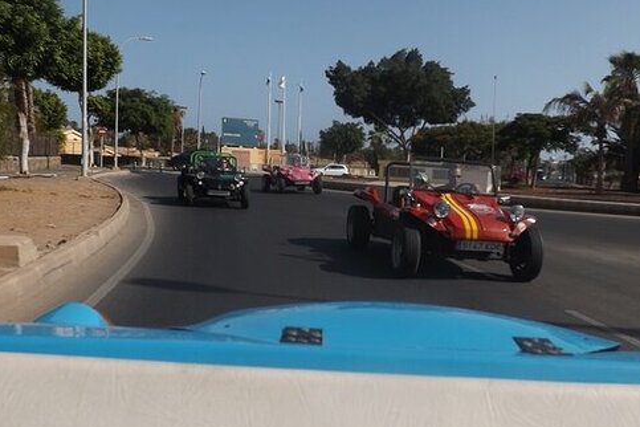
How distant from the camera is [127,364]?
2158 millimetres

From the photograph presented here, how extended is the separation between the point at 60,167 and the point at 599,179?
40692mm

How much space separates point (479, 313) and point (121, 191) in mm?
27821

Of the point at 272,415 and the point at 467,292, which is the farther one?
the point at 467,292

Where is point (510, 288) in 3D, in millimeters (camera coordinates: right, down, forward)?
(2529, 992, 11116)

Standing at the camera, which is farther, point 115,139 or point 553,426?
point 115,139

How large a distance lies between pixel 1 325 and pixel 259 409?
3.00 feet

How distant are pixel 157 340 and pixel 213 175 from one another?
918 inches

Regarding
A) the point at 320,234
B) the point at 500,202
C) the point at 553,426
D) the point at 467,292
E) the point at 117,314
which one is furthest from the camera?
the point at 320,234

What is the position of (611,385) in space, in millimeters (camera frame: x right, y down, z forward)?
(734, 432, 2099)

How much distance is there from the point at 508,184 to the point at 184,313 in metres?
54.5

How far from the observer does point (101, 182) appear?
38.3m

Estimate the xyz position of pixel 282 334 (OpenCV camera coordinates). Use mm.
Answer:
(-134, 437, 3051)

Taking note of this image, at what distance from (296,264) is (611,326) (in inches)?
216

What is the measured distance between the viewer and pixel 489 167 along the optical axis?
13391 mm

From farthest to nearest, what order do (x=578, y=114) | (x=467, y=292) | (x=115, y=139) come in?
(x=115, y=139) → (x=578, y=114) → (x=467, y=292)

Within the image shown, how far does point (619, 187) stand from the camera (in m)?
61.7

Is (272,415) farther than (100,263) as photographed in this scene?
No

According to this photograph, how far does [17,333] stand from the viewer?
2347 millimetres

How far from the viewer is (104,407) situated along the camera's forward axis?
2.13 metres

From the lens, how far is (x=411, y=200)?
1237cm

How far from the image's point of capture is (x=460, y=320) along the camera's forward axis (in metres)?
3.48

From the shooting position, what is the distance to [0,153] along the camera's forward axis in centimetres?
2523
